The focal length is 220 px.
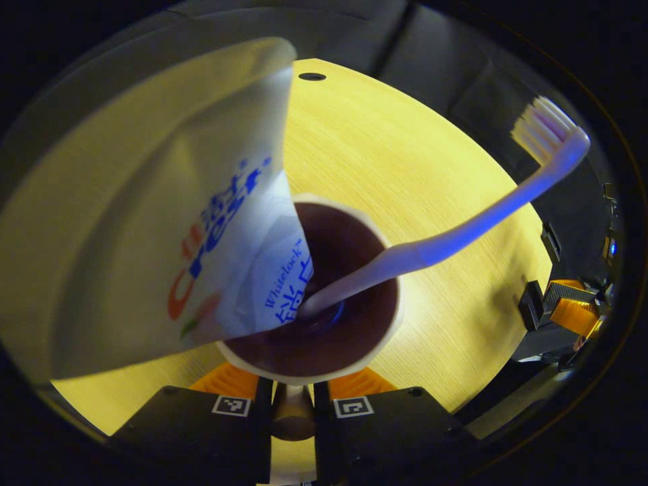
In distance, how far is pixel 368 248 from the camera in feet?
0.323

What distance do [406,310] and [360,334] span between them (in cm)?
11.9

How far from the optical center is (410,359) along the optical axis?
180mm

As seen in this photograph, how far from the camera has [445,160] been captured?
0.271 metres

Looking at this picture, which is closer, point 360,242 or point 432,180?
point 360,242

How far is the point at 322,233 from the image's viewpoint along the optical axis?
0.111 metres

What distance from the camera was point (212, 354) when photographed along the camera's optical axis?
0.153 m

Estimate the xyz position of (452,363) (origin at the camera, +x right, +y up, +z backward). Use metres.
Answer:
(0.153, -0.151, -0.177)

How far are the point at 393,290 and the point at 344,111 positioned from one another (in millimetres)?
313

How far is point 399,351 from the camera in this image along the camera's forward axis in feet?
0.593

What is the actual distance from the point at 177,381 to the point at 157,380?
0.092 ft

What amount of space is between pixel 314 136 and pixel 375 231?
21.8 centimetres

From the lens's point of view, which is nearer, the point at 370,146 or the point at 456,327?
the point at 456,327

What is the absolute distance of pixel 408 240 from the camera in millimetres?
217

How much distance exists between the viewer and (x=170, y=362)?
141 mm

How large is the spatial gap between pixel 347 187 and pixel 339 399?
0.214 m

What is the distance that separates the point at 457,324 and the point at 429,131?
13.12 inches

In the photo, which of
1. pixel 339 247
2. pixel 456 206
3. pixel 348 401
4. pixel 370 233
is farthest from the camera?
pixel 456 206

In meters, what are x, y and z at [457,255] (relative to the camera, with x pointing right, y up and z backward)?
(0.158, -0.015, -0.220)

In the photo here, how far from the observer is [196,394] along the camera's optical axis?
0.055 meters

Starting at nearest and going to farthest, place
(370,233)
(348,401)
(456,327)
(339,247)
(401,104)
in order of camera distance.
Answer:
(348,401)
(370,233)
(339,247)
(456,327)
(401,104)

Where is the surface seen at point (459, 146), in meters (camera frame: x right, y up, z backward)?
(0.243, 0.189, -0.288)
